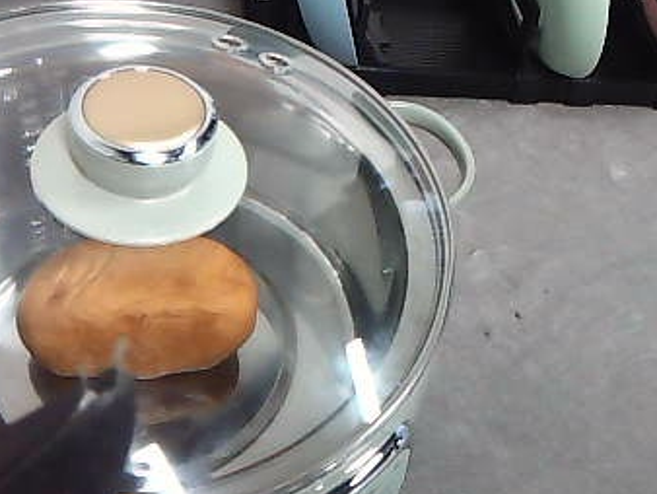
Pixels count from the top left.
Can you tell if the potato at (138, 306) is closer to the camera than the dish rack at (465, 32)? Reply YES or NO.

YES

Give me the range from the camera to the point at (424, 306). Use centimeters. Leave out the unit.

36.0

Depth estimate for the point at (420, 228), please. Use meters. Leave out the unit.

0.382

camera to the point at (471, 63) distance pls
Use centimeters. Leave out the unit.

64.6

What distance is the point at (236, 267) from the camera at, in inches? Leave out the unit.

15.5

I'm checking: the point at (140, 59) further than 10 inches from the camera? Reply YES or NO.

YES

